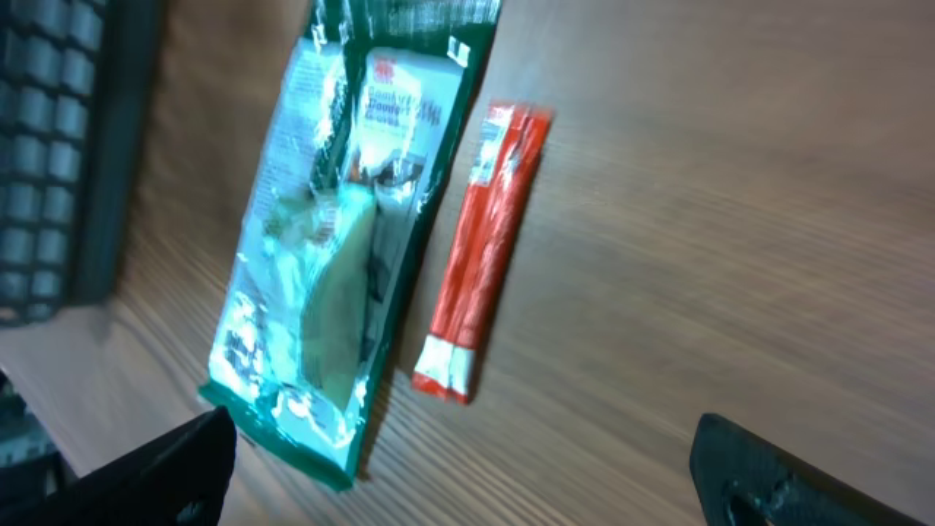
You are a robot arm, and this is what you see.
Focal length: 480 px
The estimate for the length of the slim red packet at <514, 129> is 15.3 cm.
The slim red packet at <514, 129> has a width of 3.0 cm.
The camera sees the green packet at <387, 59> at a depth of 26.9 cm.
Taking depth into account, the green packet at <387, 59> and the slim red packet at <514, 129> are 9.2 cm apart.
